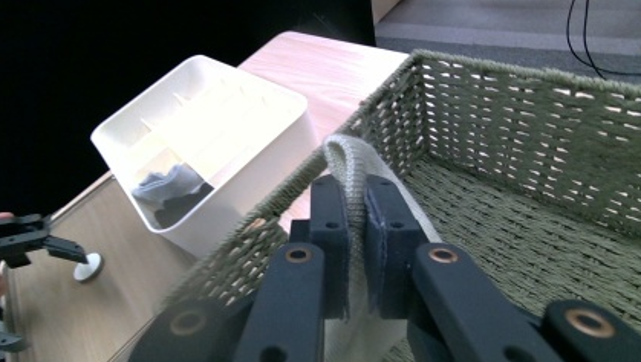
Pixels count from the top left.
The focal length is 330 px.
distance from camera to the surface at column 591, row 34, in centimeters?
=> 125.9
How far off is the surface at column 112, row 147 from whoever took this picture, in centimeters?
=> 46.4
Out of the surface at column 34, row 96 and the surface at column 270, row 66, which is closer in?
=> surface at column 270, row 66
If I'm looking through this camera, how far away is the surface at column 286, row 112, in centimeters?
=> 39.8
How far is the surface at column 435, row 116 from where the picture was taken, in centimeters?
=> 29.6
